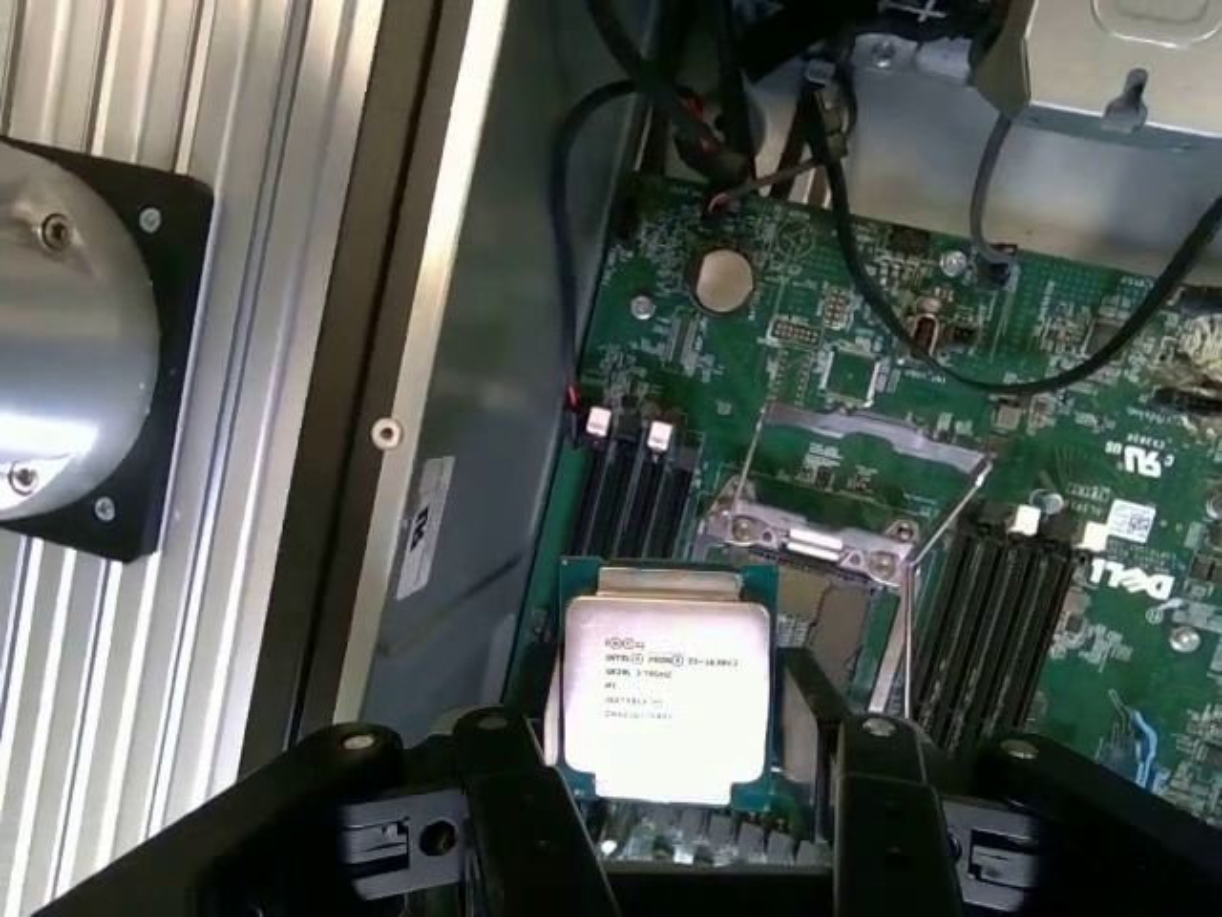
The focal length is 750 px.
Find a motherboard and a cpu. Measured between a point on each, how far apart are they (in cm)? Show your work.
Motherboard: pixel (804, 325), depth ≈ 24.9 cm
Cpu: pixel (663, 692), depth ≈ 14.0 cm
Gap in the image plane ≈ 10.4 cm
Depth gap = 24.9 - 14.0 = 10.9 cm
Straight-line distance = sqrt(gap in the image plane^2 + depth gap^2) = sqrt(10.4^2 + 10.9^2) = 15.1 cm
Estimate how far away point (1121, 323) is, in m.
0.234
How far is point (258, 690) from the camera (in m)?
0.119
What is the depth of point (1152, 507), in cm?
23.6
